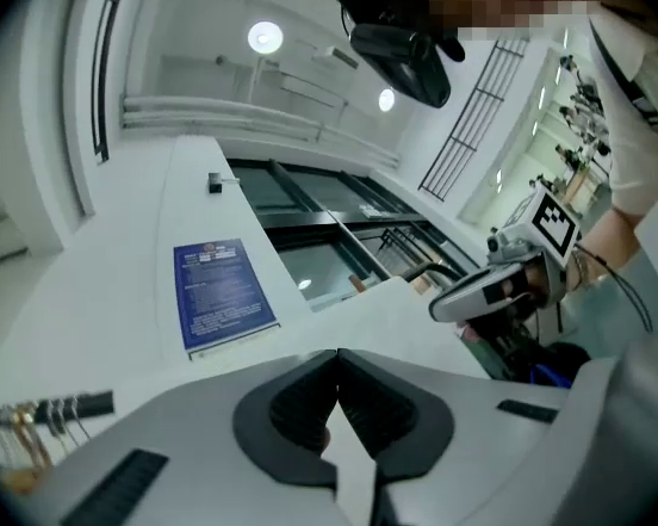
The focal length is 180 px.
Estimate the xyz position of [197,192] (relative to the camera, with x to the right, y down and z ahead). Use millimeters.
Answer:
(-868, -459, 1000)

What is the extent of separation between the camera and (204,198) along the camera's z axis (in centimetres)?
97.9

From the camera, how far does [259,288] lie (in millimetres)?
674

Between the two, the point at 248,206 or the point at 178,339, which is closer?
the point at 178,339

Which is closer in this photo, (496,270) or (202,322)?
(496,270)

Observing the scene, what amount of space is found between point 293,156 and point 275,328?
3.271 metres

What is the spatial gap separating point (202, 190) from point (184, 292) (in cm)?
87.1

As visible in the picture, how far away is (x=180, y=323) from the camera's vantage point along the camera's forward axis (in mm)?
448

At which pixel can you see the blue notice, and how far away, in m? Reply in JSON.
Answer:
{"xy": [223, 297], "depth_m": 0.578}

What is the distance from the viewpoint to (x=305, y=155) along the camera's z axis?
3.090 metres

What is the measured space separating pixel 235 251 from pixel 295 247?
87.2 centimetres

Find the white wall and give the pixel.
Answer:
(136, 319)

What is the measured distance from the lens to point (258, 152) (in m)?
2.599

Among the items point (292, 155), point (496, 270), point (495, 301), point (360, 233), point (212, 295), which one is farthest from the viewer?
point (292, 155)

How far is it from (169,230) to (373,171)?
16.371 ft

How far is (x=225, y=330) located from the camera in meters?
0.500

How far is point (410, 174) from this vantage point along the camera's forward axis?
478.6 centimetres

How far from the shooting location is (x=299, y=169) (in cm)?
325.3

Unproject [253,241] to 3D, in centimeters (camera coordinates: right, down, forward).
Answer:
(-38.1, -10.7, 87.1)
